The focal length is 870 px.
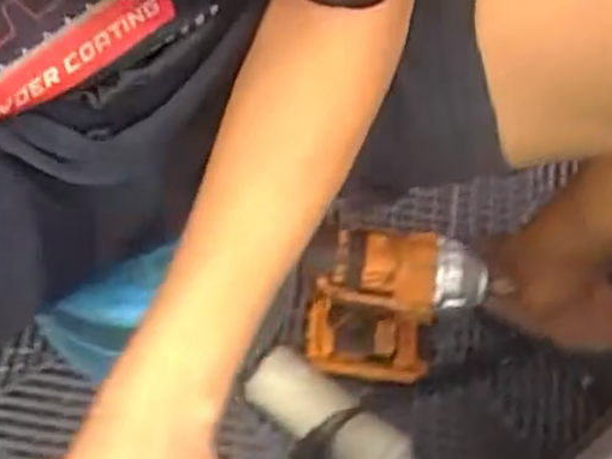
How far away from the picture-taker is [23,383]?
0.81 m

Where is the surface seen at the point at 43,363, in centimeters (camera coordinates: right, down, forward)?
(-24.7, 12.6, 81.4)

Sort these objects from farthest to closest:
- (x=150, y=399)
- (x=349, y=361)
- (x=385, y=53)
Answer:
(x=349, y=361)
(x=385, y=53)
(x=150, y=399)

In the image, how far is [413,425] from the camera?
32.88 inches

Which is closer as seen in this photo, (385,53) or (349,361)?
(385,53)

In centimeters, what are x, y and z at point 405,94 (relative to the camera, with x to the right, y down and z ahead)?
(5.7, -7.7, 49.5)

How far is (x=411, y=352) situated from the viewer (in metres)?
0.80

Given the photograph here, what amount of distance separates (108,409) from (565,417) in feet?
1.85

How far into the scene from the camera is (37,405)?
0.80 m

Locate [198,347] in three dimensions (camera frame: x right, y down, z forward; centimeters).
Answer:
(-4.8, 5.3, 39.0)

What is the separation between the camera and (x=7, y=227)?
491 millimetres

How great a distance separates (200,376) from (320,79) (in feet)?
0.49

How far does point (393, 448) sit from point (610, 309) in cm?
23.1

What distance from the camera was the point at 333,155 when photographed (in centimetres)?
42.1

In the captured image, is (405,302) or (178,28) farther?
(405,302)

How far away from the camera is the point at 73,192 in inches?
20.28

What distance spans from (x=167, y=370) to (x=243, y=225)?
75 millimetres

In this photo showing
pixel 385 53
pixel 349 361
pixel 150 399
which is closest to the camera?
pixel 150 399

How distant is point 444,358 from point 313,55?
0.49 m

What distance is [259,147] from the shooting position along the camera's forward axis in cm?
41.6

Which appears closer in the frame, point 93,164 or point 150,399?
point 150,399

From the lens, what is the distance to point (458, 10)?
0.47 m

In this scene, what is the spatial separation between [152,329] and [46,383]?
1.502ft
